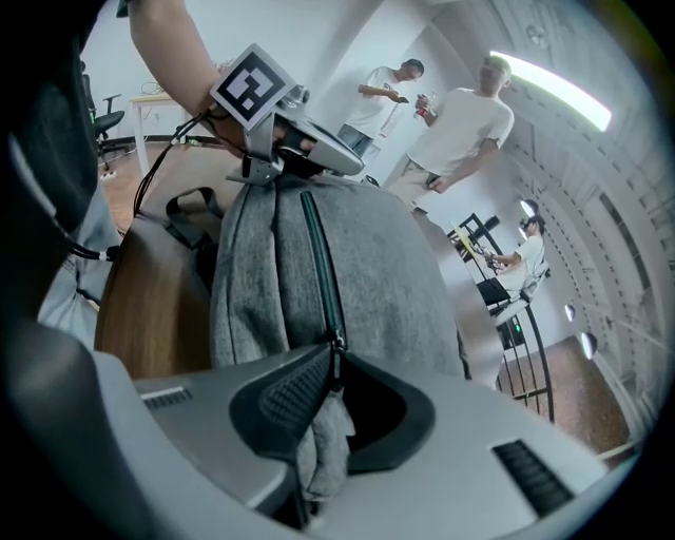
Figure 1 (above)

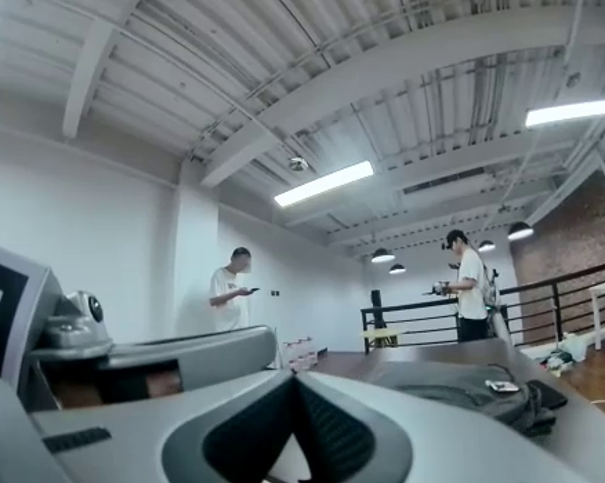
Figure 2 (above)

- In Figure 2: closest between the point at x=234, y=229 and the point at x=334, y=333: point at x=234, y=229
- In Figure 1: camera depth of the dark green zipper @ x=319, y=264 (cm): 14
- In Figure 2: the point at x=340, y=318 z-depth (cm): 503
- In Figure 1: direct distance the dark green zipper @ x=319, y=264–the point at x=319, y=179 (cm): 18
